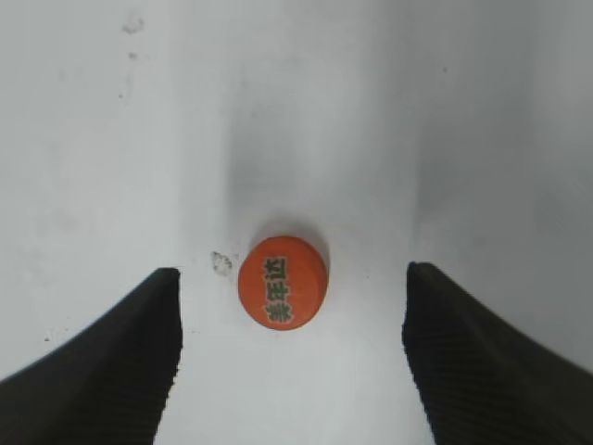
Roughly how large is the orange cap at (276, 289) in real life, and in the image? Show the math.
Physical size ≈ 2.9 cm
Endpoints: (251, 315), (315, 251)
Apparent size = √((315 - 251)² + (315 - 251)²) = 91 px
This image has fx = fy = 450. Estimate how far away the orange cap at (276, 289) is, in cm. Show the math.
Distance from the camera = focal length · physical size / apparent size = 450 · 2.9 / 91 = 14.3 cm
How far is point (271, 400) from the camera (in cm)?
16.5
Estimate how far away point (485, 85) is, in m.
0.13
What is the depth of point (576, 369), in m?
0.07
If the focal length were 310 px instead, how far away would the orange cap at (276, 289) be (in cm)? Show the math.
Distance from the camera = focal length · physical size / apparent size = 310 · 2.9 / 91 = 9.9 cm
